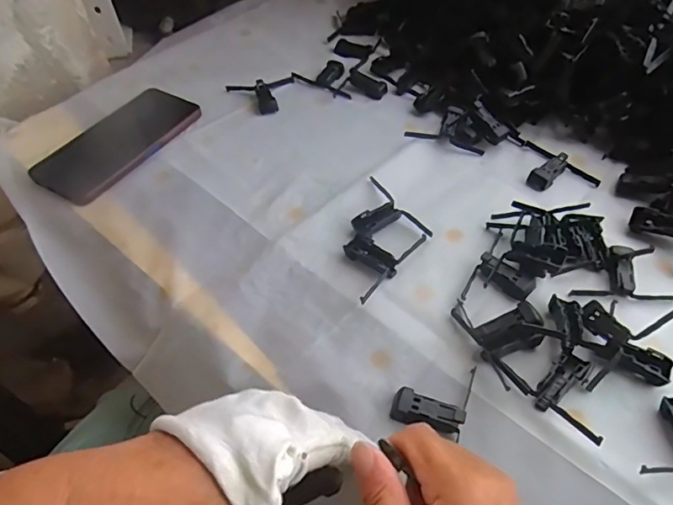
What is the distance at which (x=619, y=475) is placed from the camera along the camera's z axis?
0.298m

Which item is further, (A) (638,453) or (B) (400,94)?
(B) (400,94)

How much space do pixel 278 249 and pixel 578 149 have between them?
32.7 cm

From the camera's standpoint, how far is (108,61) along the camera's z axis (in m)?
0.686

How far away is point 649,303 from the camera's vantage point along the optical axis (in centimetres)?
37.6

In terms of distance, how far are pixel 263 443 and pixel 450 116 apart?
0.401 meters

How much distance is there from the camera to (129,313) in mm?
418

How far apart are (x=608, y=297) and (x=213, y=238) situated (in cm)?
33.3

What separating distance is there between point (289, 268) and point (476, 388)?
0.177m

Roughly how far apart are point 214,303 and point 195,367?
0.052 m

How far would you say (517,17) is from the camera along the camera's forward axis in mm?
525

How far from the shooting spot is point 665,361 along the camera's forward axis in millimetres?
334

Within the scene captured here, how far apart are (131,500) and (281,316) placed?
0.614 ft

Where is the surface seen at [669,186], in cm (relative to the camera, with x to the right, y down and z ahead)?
(30.6, -6.1, 43.0)

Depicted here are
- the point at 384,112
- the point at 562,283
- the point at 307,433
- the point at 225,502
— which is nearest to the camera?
the point at 225,502

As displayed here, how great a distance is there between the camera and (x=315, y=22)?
2.210ft

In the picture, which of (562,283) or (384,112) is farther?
(384,112)

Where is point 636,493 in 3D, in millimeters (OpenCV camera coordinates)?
(186, 150, 292)

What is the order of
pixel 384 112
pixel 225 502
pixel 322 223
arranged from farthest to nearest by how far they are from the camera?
pixel 384 112
pixel 322 223
pixel 225 502

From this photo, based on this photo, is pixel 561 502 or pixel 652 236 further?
pixel 652 236

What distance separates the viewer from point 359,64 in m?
0.600

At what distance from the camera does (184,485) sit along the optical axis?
0.221 m

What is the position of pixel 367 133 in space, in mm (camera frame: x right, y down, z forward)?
(33, -127, 525)
